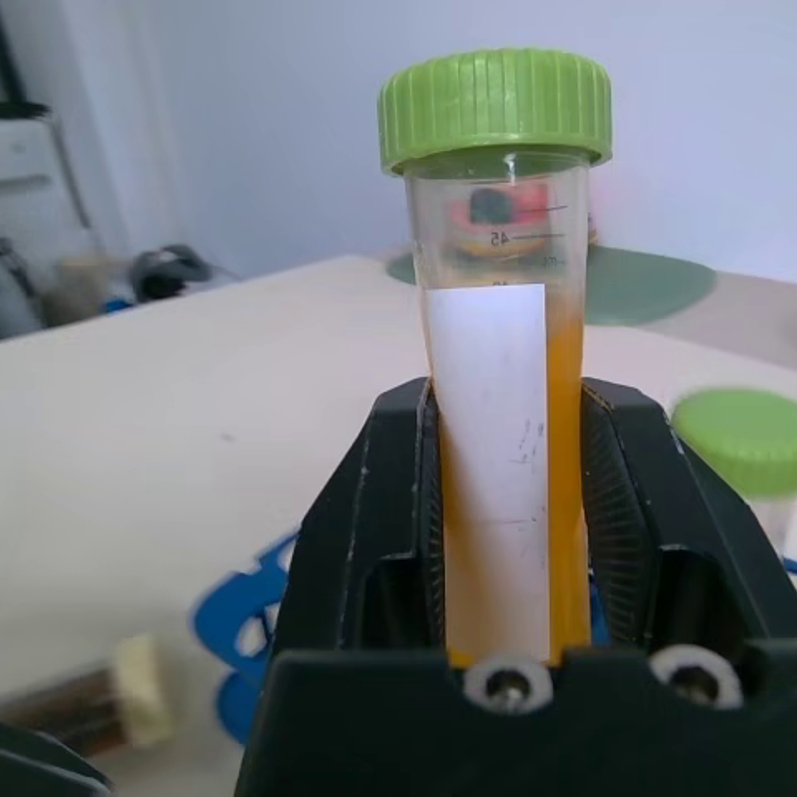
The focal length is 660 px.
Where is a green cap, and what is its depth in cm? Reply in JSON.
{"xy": [482, 98], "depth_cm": 7.6}
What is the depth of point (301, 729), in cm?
5.3
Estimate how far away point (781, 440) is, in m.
0.14
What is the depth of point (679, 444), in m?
0.08
